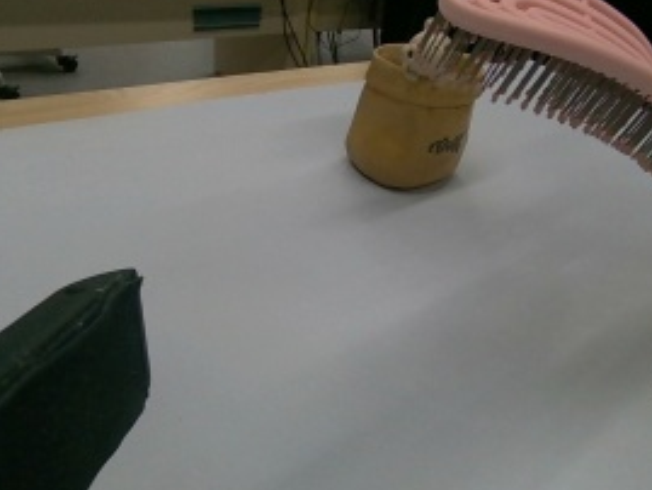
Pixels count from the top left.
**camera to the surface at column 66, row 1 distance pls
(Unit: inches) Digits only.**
50.0

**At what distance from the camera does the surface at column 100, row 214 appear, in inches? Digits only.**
11.6

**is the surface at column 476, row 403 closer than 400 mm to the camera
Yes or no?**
yes

